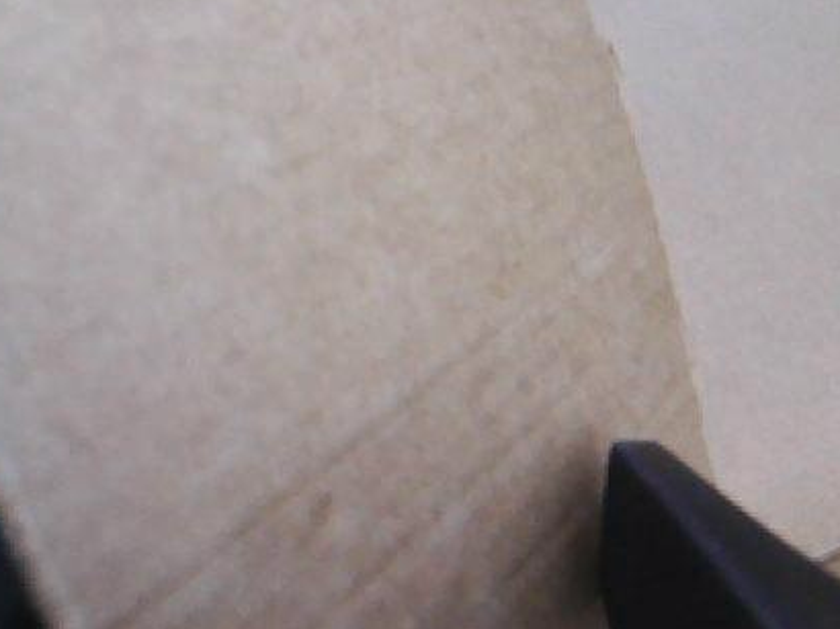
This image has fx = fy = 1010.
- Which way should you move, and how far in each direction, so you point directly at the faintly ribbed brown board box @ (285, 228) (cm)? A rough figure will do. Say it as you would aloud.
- one centimetre to the left, four centimetres up
